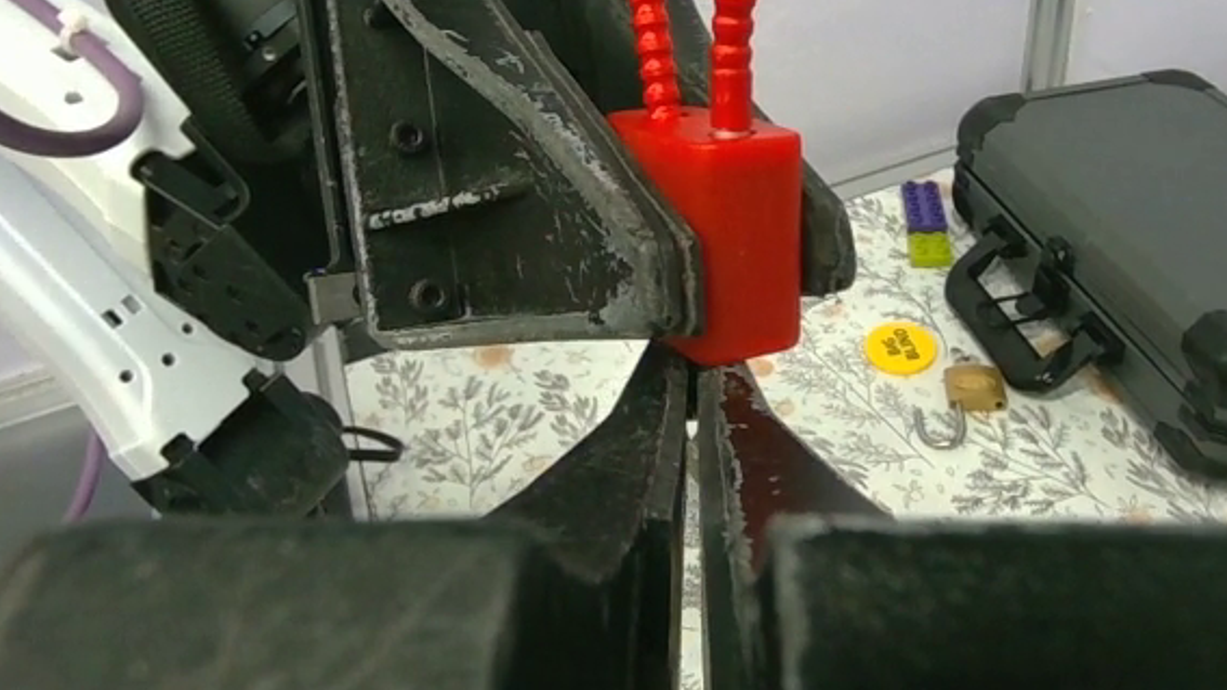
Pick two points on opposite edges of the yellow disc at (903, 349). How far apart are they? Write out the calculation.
Physical span ≈ 5.0 cm
Opposite edges: (866, 349), (938, 349)
Apparent span = 938 - 866 = 72 px
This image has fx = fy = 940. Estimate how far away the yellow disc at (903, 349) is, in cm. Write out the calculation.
Depth = focal length * physical span / apparent span = 940 * 5.0 / 72 = 65.3 cm
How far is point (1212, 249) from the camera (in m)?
0.564
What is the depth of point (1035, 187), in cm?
65.0
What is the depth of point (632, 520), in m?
0.076
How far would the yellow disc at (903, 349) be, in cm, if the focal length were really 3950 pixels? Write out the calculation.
Depth = focal length * physical span / apparent span = 3950 * 5.0 / 72 = 274.3 cm
